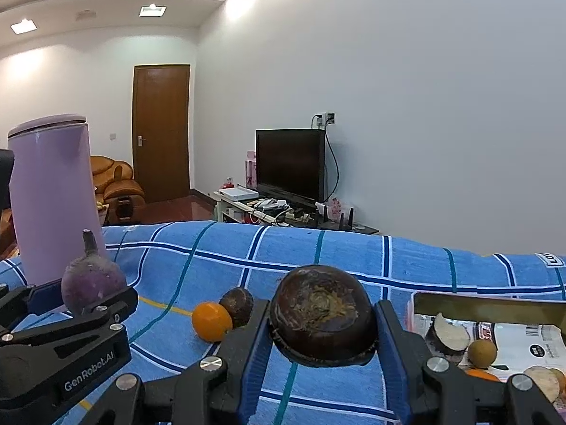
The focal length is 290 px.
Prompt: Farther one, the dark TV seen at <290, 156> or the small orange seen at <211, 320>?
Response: The dark TV

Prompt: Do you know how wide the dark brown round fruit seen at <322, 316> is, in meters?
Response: 0.040 meters

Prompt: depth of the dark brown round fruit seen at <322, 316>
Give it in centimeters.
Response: 10.4 centimeters

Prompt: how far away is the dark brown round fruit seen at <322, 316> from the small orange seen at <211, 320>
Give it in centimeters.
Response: 17.9 centimeters

